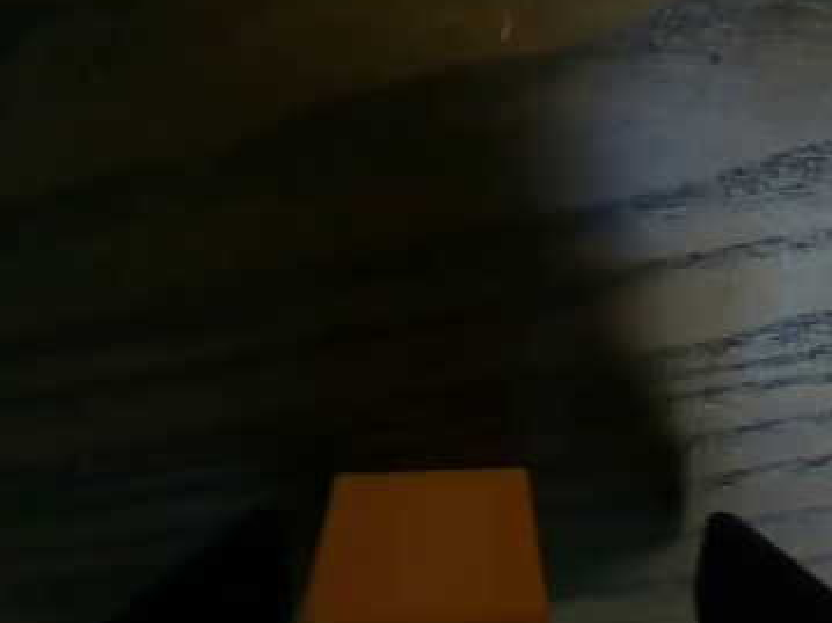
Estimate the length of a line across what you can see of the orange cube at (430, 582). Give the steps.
Actual size ≈ 2.4 cm
Edge pixels: (311, 582), (543, 582)
Apparent size = 543 - 311 = 232 px
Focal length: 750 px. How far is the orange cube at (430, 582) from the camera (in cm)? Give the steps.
Depth = focal length × actual size / apparent size = 750 × 2.4 / 232 = 7.8 cm
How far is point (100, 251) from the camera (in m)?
0.09
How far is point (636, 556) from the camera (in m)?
0.11
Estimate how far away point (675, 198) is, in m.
0.09
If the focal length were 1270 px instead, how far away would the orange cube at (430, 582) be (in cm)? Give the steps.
Depth = focal length × actual size / apparent size = 1270 × 2.4 / 232 = 13.1 cm
